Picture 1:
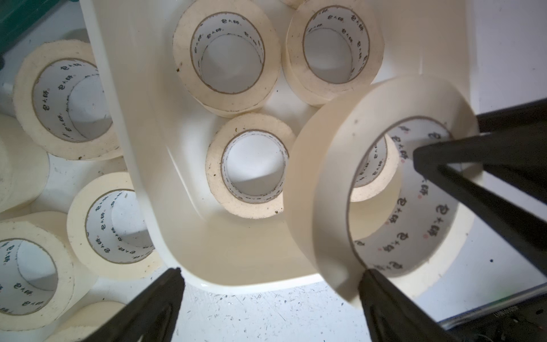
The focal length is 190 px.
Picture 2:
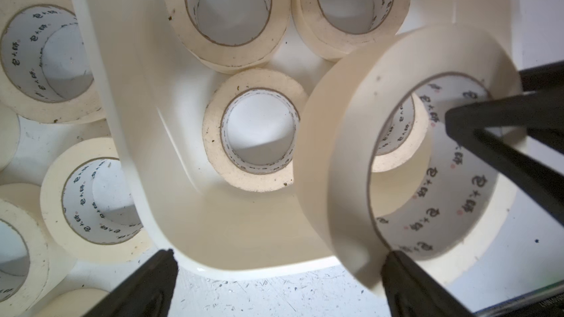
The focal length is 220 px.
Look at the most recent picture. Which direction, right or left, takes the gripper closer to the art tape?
left
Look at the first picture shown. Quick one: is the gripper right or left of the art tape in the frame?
right
